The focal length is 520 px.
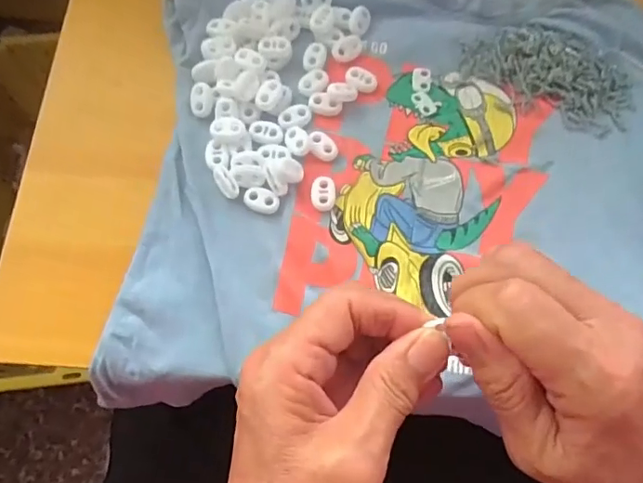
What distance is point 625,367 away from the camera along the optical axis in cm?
17.7

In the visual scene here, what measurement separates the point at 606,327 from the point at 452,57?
0.238 m

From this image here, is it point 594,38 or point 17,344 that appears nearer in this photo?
point 17,344

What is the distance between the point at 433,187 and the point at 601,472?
0.623ft

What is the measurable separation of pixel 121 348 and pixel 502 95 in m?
0.292

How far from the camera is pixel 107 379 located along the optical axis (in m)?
0.296

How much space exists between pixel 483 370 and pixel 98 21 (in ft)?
1.164

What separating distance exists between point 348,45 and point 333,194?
4.34 inches

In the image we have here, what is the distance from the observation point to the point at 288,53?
35.3cm

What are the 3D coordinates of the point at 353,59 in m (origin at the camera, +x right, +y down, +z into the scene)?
(0.022, -0.126, 0.360)

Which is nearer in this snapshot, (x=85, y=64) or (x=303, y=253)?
(x=303, y=253)

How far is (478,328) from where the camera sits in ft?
0.631

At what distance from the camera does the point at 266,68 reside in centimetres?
35.0

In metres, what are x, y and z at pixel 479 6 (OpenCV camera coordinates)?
(0.112, -0.166, 0.365)

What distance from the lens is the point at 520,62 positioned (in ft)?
1.164

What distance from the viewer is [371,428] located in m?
0.187

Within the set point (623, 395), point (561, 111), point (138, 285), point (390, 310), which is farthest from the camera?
point (561, 111)

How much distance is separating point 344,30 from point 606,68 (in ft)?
0.598

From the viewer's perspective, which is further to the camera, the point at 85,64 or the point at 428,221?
the point at 85,64

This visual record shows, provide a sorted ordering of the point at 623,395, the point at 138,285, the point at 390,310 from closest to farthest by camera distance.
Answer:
the point at 623,395 → the point at 390,310 → the point at 138,285

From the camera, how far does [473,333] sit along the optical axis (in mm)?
193

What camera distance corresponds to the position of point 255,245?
12.45 inches

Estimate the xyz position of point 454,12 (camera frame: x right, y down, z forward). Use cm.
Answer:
(9.4, -16.2, 36.6)
